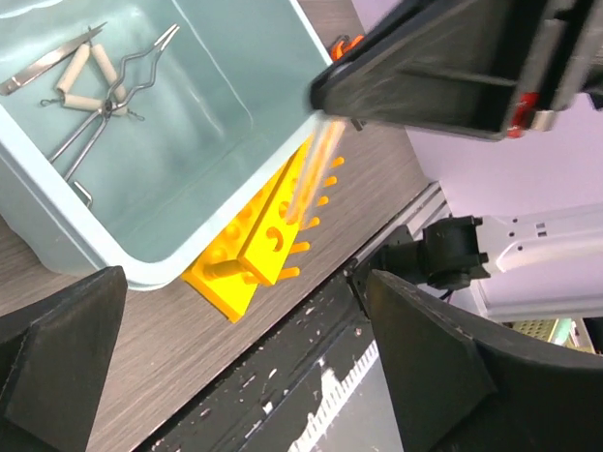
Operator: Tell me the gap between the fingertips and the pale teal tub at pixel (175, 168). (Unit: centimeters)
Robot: 28 centimetres
